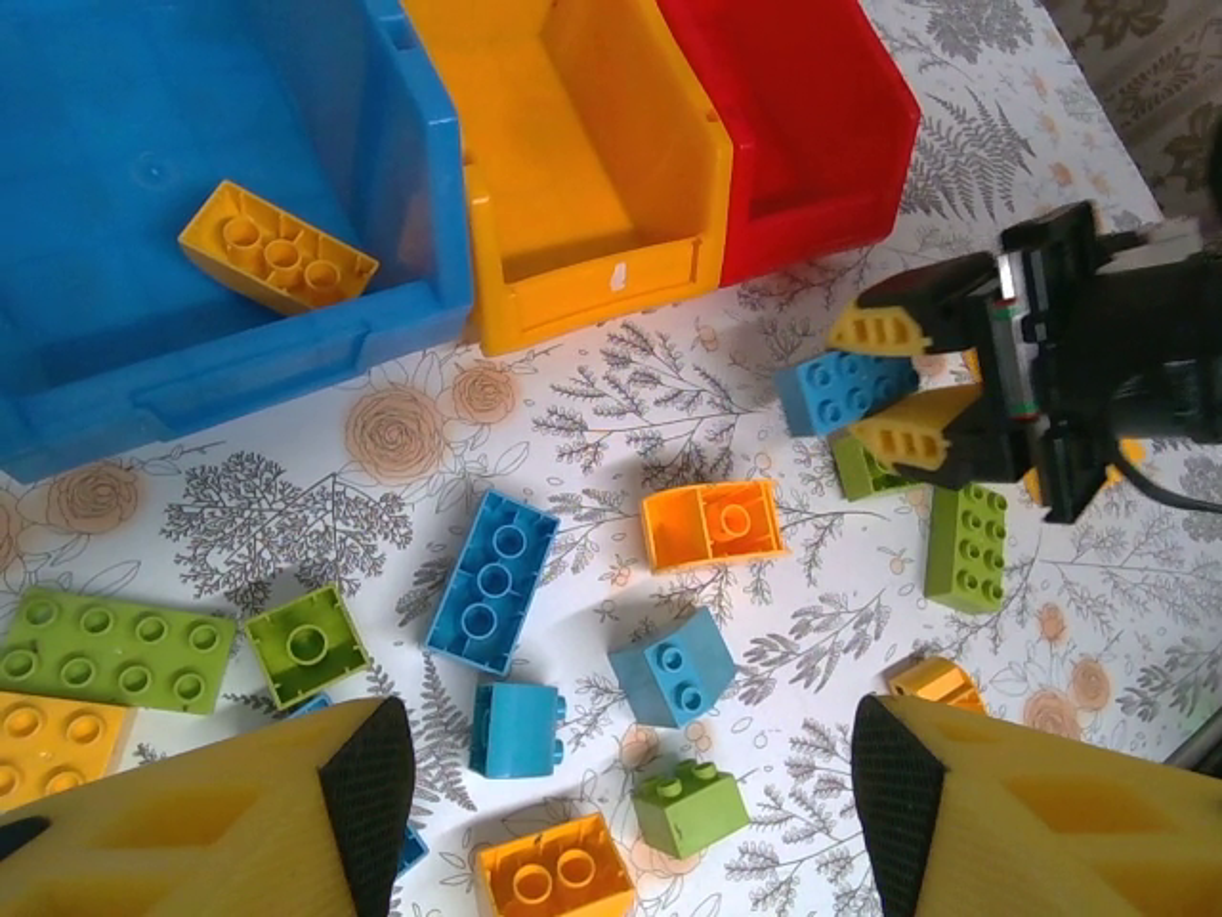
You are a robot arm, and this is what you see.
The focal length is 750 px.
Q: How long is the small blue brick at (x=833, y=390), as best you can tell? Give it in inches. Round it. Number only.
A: 2
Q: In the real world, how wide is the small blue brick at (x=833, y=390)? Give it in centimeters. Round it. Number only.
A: 3
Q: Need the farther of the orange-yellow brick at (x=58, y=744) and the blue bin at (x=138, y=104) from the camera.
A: blue bin
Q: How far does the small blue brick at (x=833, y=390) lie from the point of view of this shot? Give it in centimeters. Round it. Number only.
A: 32
